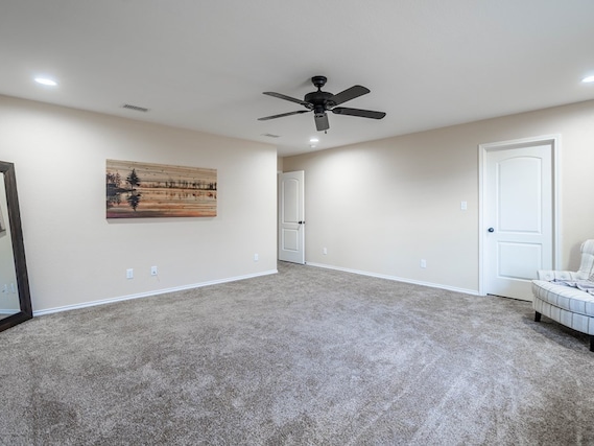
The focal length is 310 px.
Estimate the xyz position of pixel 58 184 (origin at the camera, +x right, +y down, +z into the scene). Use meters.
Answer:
(-2.74, -0.45, 3.72)

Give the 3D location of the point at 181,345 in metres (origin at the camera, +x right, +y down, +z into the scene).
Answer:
(-1.00, 1.06, 2.74)

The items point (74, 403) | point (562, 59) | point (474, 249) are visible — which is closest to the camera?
point (74, 403)

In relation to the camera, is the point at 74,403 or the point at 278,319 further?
the point at 278,319

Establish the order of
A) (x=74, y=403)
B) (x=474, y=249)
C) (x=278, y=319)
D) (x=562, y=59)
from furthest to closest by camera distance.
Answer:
(x=474, y=249)
(x=278, y=319)
(x=562, y=59)
(x=74, y=403)

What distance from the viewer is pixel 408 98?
330 centimetres

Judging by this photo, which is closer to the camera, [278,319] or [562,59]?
[562,59]

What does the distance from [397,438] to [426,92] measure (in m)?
3.00

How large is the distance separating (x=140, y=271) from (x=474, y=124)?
16.3 ft

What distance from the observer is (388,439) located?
62.0 inches

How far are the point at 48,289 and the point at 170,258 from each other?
1.37 meters

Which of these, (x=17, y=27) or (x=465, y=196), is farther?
(x=465, y=196)

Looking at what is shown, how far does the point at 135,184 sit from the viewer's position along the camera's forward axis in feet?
13.8

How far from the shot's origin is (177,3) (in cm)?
185

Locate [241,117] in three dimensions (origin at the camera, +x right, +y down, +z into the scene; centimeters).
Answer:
(-70, -135, 403)

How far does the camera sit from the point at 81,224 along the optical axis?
3873mm

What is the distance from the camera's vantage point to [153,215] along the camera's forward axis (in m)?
4.37

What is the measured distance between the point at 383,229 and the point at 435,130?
5.76ft

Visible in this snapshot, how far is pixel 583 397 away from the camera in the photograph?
73.1 inches

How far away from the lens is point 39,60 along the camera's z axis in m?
2.58

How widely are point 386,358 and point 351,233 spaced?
3.48 meters

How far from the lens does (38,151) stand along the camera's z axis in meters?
3.58

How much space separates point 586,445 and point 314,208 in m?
5.29
